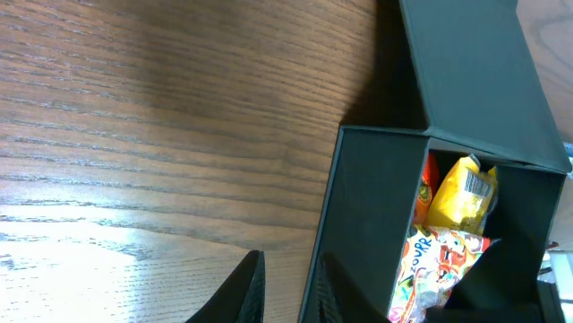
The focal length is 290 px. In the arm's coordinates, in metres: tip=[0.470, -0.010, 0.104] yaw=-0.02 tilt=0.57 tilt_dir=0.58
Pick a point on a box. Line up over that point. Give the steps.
Box: pixel (488, 119)
Where the gripper would land: (207, 190)
Offset right in the picture ≈ 0.179 m
Offset up in the picture ≈ 0.050 m
Picture right, in the arm's axes = (cos(yaw), sin(yaw)) = (cos(-0.02), sin(-0.02)) = (1.000, -0.020)
Picture up, in the arm's axes = (-sin(yaw), cos(yaw)) = (0.020, 1.000)
Move = offset right × picture right + offset up × picture up = 0.179 × (1.000, -0.020) + 0.050 × (0.020, 1.000) = (0.180, 0.046) m
Goal = tip + move = (0.470, -0.010) + (0.180, 0.046) = (0.650, 0.036) m
Length of the move = √(0.180² + 0.046²) = 0.186 m
Lined up before the move (within 0.02 m)? 0.186 ≥ 0.02, so no
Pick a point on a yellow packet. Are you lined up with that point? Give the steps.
Yellow packet: pixel (460, 203)
Where the gripper would land: (207, 190)
Offset right in the picture ≈ 0.198 m
Offset up in the picture ≈ -0.020 m
Picture right, in the arm's axes = (cos(yaw), sin(yaw)) = (cos(-0.02), sin(-0.02)) = (1.000, -0.020)
Picture up, in the arm's axes = (-sin(yaw), cos(yaw)) = (0.020, 1.000)
Move = offset right × picture right + offset up × picture up = 0.198 × (1.000, -0.020) + (-0.020) × (0.020, 1.000) = (0.198, -0.024) m
Goal = tip + move = (0.470, -0.010) + (0.198, -0.024) = (0.668, -0.034) m
Length of the move = √(0.198² + (-0.024)²) = 0.199 m
Lined up (within 0.02 m)? 0.199 ≥ 0.02, so no
